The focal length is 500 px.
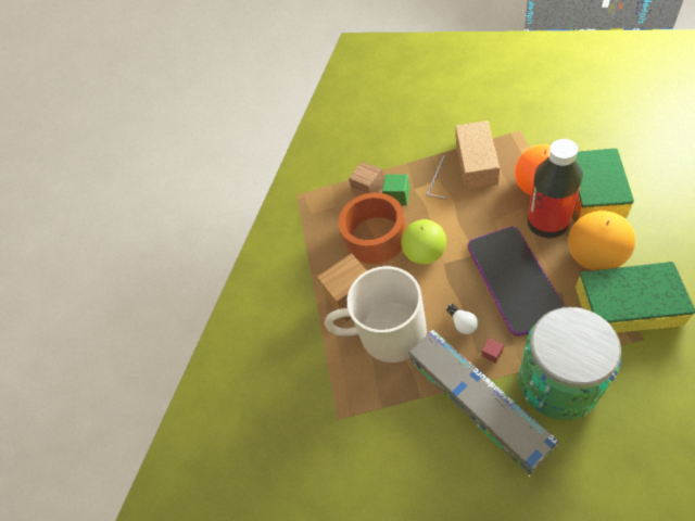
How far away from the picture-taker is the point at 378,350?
620 millimetres

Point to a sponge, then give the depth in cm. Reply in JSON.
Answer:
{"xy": [636, 296], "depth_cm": 59.1}

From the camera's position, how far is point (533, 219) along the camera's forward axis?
689 millimetres

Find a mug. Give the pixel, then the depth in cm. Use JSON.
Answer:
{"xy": [383, 310], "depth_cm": 68.5}

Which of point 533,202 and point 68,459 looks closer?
point 533,202

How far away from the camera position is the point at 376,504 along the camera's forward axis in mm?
561

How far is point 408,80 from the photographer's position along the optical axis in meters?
0.940

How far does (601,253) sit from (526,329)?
128 mm

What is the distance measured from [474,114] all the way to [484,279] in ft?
1.087

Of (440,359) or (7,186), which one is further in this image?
(7,186)

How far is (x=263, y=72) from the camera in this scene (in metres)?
2.156

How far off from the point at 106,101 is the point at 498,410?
90.71 inches

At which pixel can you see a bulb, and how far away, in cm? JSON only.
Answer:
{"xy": [463, 319], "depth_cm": 63.0}

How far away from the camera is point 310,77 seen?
2.071 metres

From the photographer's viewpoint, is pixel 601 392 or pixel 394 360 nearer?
pixel 601 392

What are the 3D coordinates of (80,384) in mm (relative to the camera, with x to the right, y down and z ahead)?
(-789, 368, 1488)

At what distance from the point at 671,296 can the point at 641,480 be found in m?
0.208

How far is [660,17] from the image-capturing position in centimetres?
143.5

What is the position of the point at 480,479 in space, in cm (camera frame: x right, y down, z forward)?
(14.7, 24.1, 55.4)

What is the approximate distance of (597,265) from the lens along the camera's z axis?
2.043 feet
